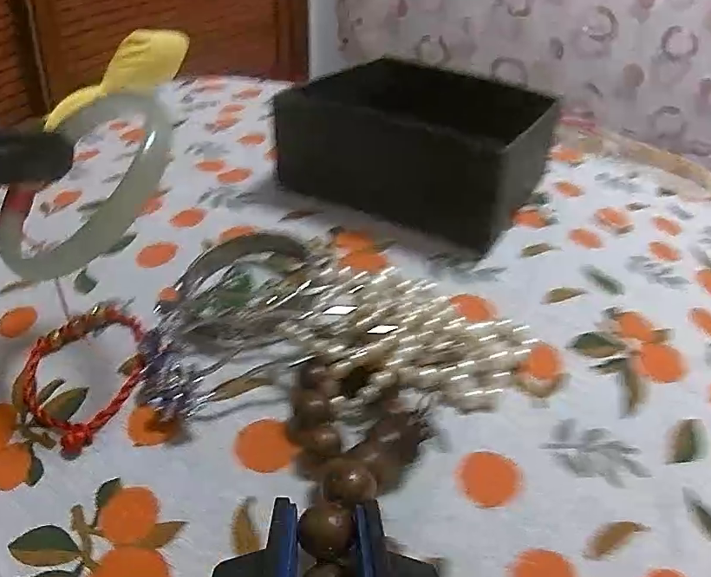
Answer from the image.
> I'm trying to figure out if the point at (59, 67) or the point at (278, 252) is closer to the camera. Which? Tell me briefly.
Should be the point at (278, 252).
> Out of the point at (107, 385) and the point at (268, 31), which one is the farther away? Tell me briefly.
The point at (268, 31), by depth.
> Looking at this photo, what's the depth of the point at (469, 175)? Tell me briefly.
The point at (469, 175) sits about 236 mm away.
